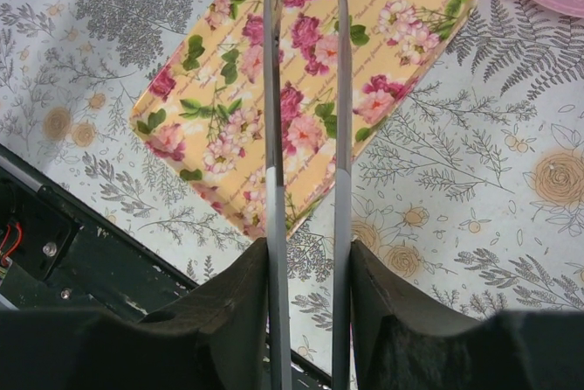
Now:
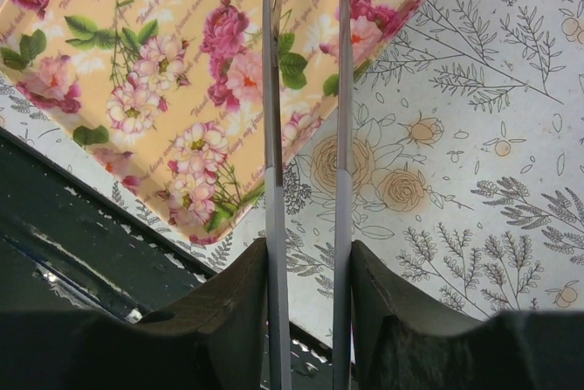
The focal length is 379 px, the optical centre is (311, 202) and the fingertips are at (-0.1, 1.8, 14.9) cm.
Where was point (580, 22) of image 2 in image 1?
[517, 138]
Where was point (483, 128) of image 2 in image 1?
[457, 212]
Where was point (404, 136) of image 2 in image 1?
[400, 221]
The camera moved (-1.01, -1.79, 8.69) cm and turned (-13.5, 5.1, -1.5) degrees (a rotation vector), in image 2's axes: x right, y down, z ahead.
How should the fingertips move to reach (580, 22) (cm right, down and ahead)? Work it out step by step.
Match in image 1: (517, 138)
Lens distortion: small
Corrected for the turn = (517, 138) rotated by (13.5, -5.1, 1.5) degrees = (490, 51)
Disparity in x = 490 - 580 = -90 px
Pixels from centre = 490 - 311 = 179 px
Depth = (focal length × move right - pixels from centre × move ahead) / disparity = (379 × (-1.01) - 179 × 8.69) / (-90) = (-382.79 - 1555.51) / (-90) = -1938.3 / (-90) = 21.5 cm
Right of the camera ≈ 15.4 cm
Down from the camera ≈ -10.4 cm
From the fingertips = (right, down, depth) - fingertips = (15.4, -10.4, 21.5) - (-0.1, 1.8, 14.9) = (15.5, -12.2, 6.6) cm
Would closing now pinch that exact spot? no
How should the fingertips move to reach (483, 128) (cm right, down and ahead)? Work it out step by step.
Match in image 1: (457, 212)
Lens distortion: small
Corrected for the turn = (457, 212) rotated by (13.5, -5.1, 1.5) degrees = (423, 126)
Disparity in x = 423 - 483 = -60 px
Pixels from centre = 423 - 311 = 112 px
Depth = (focal length × move right - pixels from centre × move ahead) / disparity = (379 × (-1.01) - 112 × 8.69) / (-60) = (-382.79 - 973.28) / (-60) = -1356.07 / (-60) = 22.6 cm
Right of the camera = (x - centre x) × depth / focal length = (483 - 311) × 22.6 / 379 = 10.3 cm
Down from the camera = (y - centre y) × depth / focal length = (128 - 202) × 22.6 / 379 = -4.4 cm
From the fingertips = (right, down, depth) - fingertips = (10.3, -4.4, 22.6) - (-0.1, 1.8, 14.9) = (10.4, -6.2, 7.7) cm
Would closing now pinch that exact spot? no
